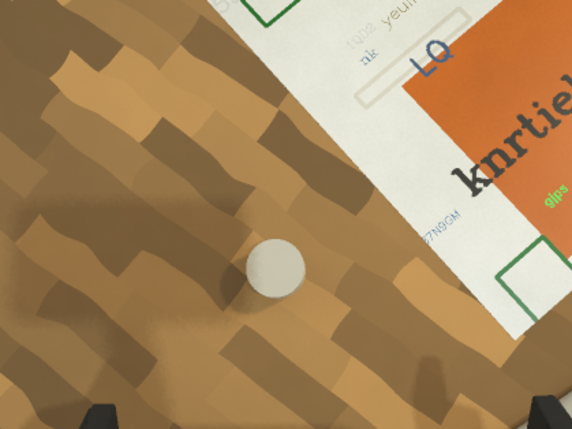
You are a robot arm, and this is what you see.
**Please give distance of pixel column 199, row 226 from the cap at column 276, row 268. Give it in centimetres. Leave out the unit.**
3.3

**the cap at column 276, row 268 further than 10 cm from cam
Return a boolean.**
True

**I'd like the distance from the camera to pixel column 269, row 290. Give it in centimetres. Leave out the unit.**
20.9

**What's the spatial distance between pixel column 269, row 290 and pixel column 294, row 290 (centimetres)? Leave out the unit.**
0.8

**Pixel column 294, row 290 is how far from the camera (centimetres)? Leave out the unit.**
21.0

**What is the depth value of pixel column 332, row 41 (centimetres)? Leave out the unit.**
23.4

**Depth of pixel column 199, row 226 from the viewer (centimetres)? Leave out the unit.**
22.6

